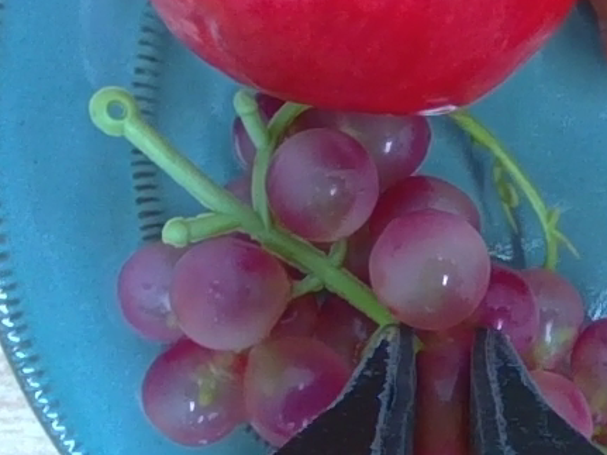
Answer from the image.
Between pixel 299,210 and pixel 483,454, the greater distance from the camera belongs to pixel 299,210.
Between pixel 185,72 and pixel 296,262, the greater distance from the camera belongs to pixel 185,72.
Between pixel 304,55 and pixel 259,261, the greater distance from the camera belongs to pixel 259,261.
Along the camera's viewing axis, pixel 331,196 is 0.142 metres out.
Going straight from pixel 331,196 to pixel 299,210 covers 0.005 metres.
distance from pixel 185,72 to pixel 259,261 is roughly 0.048 metres
